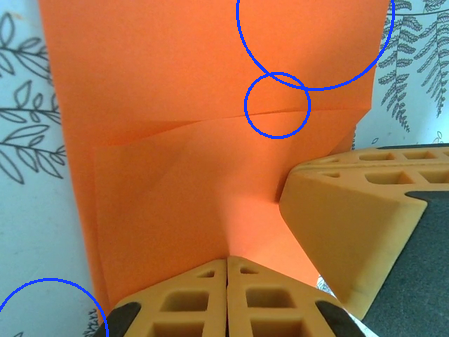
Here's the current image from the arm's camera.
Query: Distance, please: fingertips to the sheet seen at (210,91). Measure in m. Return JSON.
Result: {"value_m": 0.060}
